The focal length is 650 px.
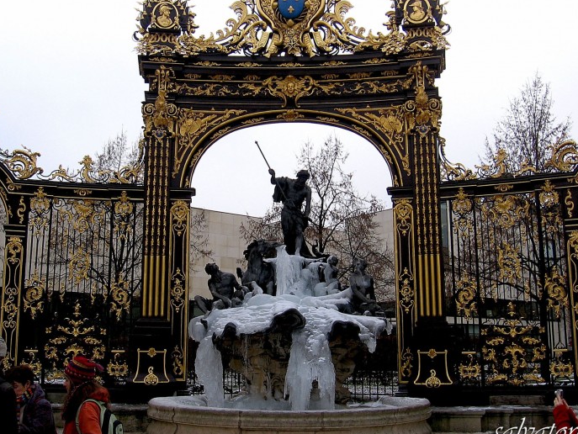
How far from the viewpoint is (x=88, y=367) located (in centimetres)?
370

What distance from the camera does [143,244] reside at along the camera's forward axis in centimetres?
1048

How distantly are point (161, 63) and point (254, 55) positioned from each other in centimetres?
157

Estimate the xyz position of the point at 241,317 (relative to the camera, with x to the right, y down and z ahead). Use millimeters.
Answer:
(-591, 1259, 8110)

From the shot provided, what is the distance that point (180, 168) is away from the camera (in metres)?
10.7

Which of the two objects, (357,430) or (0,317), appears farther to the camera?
(0,317)

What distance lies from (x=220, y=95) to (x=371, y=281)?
4.10m

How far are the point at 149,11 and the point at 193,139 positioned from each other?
7.83 feet

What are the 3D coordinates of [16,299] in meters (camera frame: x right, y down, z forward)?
(-4.22, 1.27, 9.95)

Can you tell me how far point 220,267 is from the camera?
2264 centimetres

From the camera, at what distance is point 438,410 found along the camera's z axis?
29.5 ft

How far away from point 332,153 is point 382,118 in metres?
8.24

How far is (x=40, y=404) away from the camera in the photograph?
4.33 m

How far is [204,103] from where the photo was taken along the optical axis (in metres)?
11.0

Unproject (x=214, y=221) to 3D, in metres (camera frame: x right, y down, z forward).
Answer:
(-2.60, 0.16, 22.69)

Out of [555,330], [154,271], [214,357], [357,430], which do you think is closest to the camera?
[357,430]

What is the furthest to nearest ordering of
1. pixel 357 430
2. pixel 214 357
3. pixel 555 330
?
pixel 555 330, pixel 214 357, pixel 357 430

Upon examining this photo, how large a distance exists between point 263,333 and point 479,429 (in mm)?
3422

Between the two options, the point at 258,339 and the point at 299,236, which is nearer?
the point at 258,339

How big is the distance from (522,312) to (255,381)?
10.9 metres

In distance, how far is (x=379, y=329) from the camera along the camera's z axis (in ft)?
27.1

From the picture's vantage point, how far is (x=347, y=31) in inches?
432
